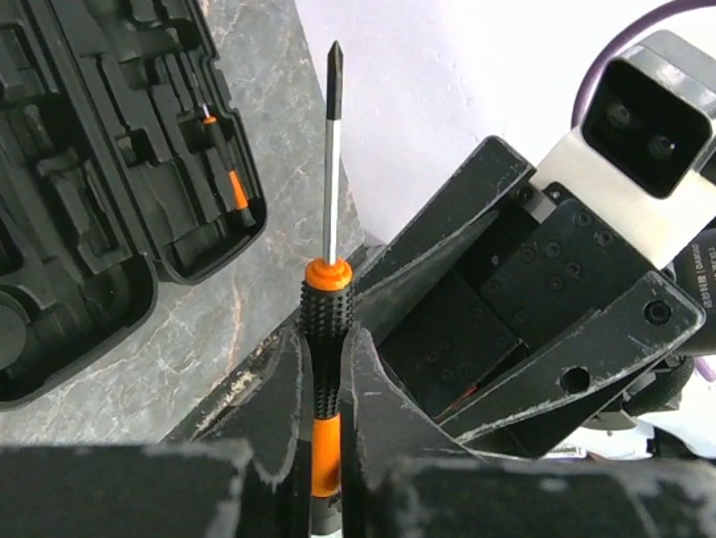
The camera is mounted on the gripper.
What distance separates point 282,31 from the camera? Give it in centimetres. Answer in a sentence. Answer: In this image, the depth of point 282,31 is roughly 63.0 cm.
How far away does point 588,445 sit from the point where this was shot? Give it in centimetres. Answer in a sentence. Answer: The range from the camera to point 588,445 is 48.5 cm.
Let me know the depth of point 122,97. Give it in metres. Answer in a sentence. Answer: Point 122,97 is at a depth of 0.379 m.
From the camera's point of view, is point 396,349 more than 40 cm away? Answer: Nope.
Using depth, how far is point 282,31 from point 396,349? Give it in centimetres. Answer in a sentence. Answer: The straight-line distance between point 282,31 and point 396,349 is 50.2 cm.
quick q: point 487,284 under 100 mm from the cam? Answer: Nope.
